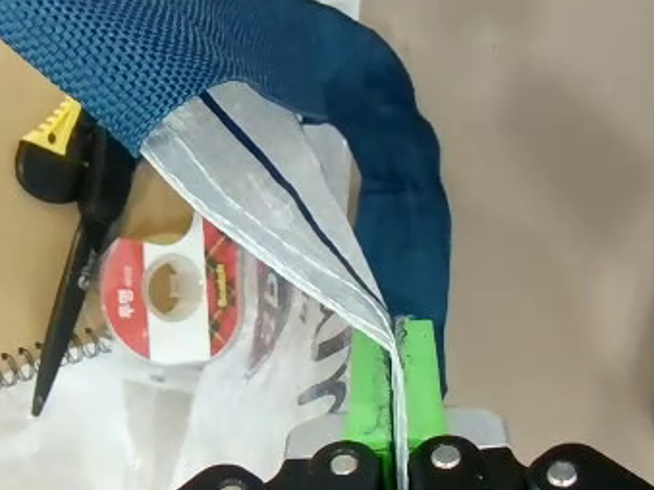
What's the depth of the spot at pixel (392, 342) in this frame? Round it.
about 13 cm

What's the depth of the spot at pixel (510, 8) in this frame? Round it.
about 22 cm

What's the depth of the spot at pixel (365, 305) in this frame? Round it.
about 13 cm

